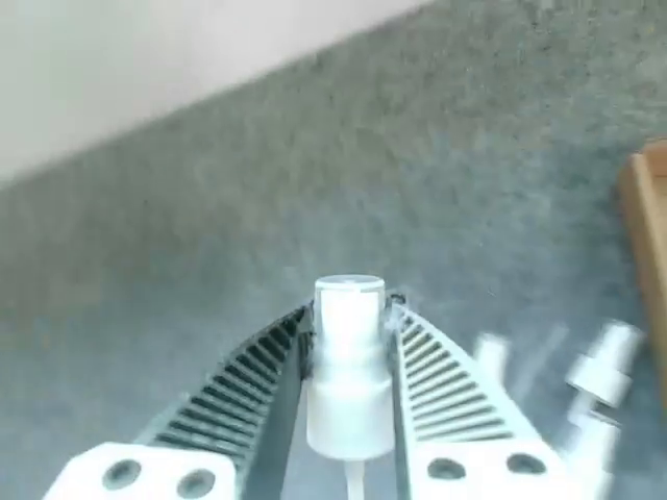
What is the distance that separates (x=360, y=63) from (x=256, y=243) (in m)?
0.15

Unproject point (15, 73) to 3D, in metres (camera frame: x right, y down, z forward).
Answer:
(-0.211, -0.116, 0.312)

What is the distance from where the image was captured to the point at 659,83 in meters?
0.27

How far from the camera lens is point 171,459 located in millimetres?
76

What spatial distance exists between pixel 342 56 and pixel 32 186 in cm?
28.2

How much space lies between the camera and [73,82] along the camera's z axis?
33.1 cm

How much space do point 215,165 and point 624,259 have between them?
0.27 metres

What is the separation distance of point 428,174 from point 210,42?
175 millimetres

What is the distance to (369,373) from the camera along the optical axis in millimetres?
126

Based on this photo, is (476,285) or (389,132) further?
(389,132)

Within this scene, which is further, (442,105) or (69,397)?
(69,397)

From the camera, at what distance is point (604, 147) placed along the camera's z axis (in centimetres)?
27.3

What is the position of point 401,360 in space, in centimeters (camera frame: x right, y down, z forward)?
(1.6, 2.6, 10.8)

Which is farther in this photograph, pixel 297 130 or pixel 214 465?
pixel 297 130

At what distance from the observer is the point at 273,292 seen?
0.31 metres

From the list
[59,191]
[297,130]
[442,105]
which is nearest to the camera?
[442,105]

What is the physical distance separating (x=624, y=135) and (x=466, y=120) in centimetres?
8.9

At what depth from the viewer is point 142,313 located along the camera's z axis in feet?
1.12

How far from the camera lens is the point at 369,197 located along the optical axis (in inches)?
12.18

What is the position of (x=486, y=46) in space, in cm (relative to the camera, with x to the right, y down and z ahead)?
(10.0, -13.2, 30.7)

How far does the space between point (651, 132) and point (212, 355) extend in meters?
0.30

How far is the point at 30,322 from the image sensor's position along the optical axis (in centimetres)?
36.8

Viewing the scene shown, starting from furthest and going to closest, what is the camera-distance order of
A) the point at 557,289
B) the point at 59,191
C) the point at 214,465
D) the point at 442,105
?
the point at 59,191, the point at 442,105, the point at 557,289, the point at 214,465
